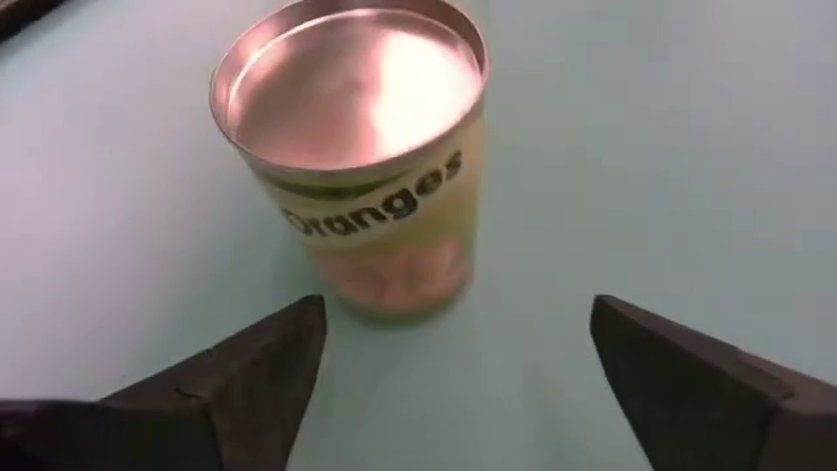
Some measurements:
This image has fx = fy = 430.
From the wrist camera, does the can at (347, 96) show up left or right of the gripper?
left
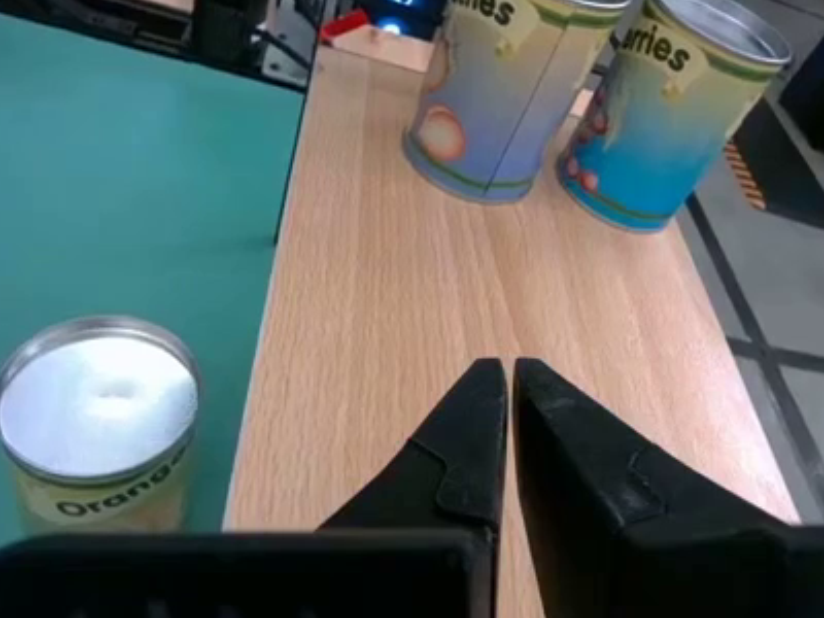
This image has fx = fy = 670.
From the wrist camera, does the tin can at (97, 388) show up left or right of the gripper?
left
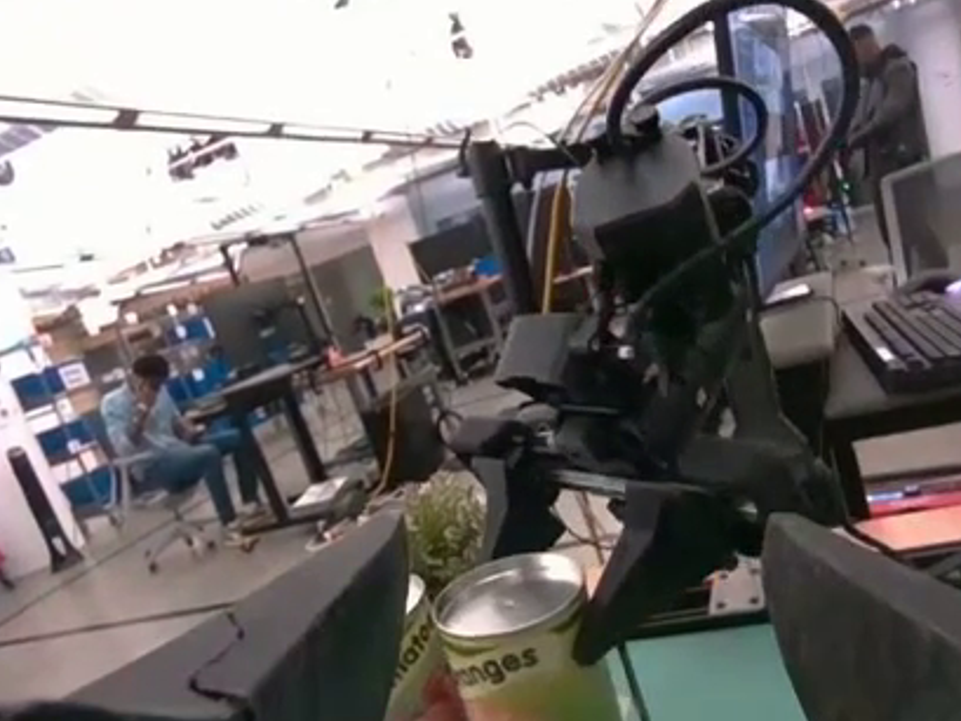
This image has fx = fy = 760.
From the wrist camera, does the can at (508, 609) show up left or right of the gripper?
left
